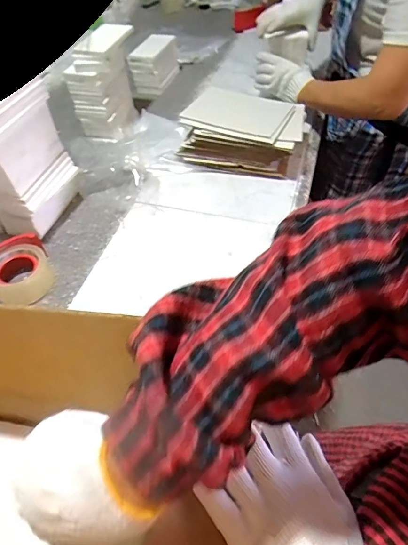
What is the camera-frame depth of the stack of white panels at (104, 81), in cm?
90.5
